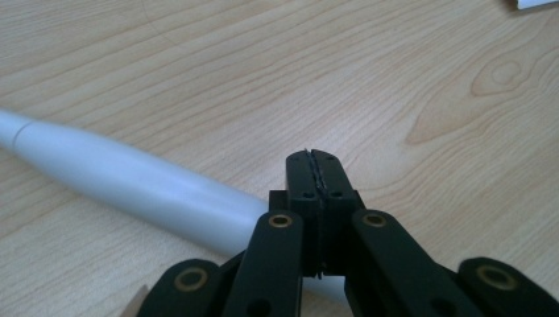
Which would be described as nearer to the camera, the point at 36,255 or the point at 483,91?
the point at 36,255

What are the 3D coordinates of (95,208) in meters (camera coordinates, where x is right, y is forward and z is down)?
(-0.076, 0.118, 0.021)

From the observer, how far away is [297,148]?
5.46 inches

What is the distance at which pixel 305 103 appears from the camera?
148mm

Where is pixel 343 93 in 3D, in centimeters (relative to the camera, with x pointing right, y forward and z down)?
(3.5, 15.3, -3.5)

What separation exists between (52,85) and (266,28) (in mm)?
113

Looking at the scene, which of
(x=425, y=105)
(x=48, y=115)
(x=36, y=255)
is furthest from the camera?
(x=425, y=105)

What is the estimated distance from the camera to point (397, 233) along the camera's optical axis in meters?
0.07

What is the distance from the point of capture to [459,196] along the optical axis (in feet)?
0.46

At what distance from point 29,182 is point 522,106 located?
0.25 m

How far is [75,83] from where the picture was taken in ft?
0.45

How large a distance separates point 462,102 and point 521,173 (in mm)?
47

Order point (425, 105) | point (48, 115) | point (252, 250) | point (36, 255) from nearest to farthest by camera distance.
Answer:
point (252, 250) → point (36, 255) → point (48, 115) → point (425, 105)

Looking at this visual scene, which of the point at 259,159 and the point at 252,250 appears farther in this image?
the point at 259,159

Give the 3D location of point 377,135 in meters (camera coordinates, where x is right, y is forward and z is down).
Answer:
(0.051, 0.146, -0.012)

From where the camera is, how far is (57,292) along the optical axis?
10.6cm

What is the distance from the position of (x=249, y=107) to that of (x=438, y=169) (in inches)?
3.93

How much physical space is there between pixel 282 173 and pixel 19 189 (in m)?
0.11

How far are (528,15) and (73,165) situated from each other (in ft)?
0.92

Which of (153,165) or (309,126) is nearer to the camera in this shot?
(153,165)

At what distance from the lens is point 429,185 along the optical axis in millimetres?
139

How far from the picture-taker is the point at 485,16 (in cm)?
18.8

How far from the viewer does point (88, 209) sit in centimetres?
11.8
